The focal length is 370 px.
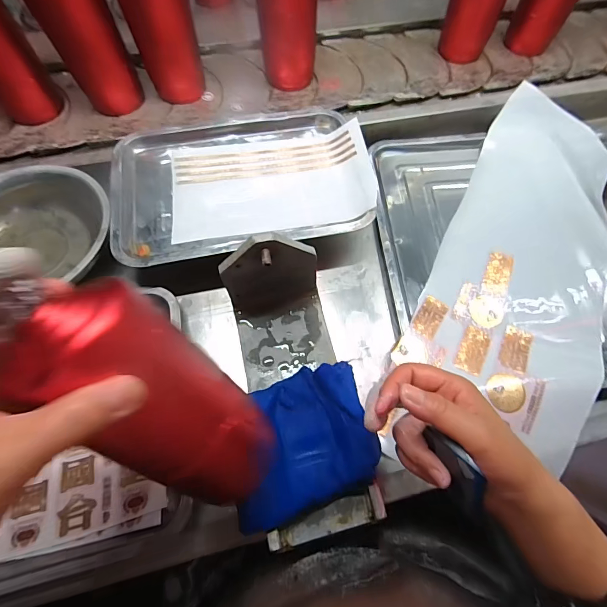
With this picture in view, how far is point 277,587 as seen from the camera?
0.342 m

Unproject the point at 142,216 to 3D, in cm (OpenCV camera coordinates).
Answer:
(-19.2, -10.6, 44.3)

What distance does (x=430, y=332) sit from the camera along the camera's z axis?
1.359ft

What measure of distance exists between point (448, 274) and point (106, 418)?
0.403m

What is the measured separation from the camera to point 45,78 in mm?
534

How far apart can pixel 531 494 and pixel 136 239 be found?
0.439 m

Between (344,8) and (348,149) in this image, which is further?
(344,8)

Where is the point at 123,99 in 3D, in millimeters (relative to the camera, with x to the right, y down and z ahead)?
(-268, -307, 542)

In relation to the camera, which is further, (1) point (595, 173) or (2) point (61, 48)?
(1) point (595, 173)

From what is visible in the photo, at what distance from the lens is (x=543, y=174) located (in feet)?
1.657

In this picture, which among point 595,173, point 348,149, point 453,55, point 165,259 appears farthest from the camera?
point 453,55

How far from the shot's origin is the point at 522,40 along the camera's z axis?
0.592 metres

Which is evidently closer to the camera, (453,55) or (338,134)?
(338,134)

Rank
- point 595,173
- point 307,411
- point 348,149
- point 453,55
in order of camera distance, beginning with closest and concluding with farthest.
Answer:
point 307,411
point 348,149
point 595,173
point 453,55

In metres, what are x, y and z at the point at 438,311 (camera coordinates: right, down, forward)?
(0.162, 0.008, 0.433)

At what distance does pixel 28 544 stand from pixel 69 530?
0.112ft

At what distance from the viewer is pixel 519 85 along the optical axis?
542mm

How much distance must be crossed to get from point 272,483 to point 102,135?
523mm

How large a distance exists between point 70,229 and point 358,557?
503 mm

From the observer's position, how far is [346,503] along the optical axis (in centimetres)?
34.3

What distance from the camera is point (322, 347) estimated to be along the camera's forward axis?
413mm

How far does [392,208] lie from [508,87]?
11.91 inches

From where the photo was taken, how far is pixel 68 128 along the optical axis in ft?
1.780
